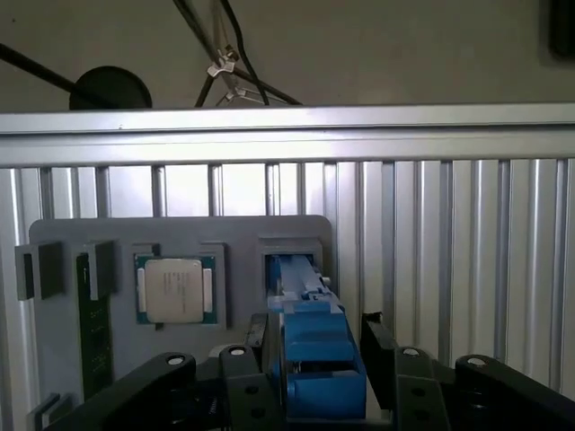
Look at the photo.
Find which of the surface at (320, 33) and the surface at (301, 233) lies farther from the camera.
The surface at (320, 33).

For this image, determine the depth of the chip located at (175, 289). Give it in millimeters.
225 mm.

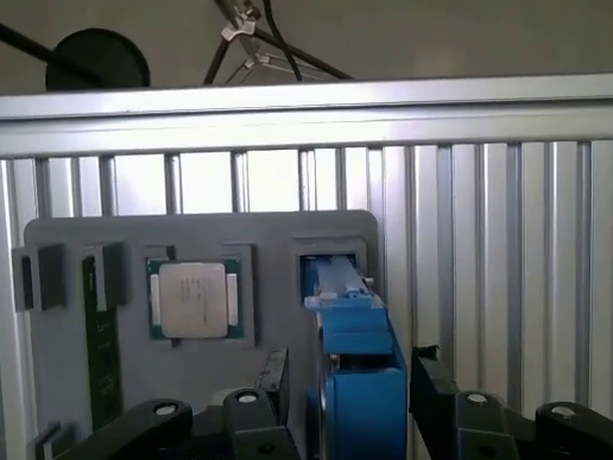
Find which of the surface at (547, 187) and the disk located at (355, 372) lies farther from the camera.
The surface at (547, 187).

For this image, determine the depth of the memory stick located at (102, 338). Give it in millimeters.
262 mm.

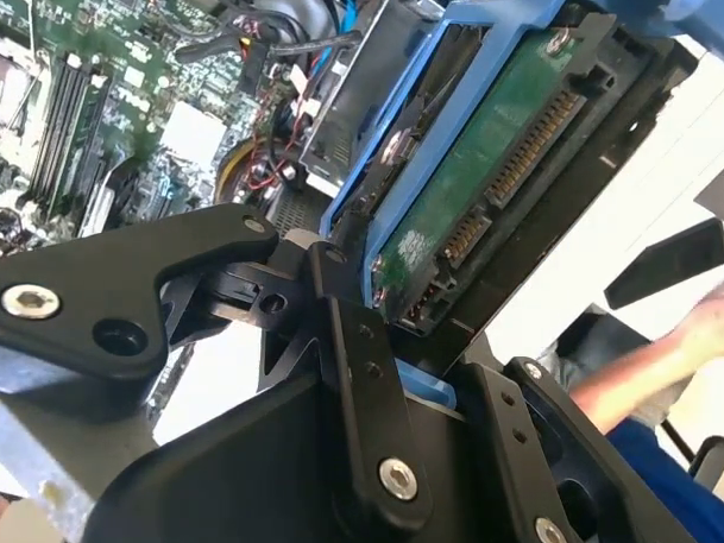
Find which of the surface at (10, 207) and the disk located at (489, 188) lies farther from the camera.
The surface at (10, 207).

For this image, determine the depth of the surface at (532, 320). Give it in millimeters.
552 mm.

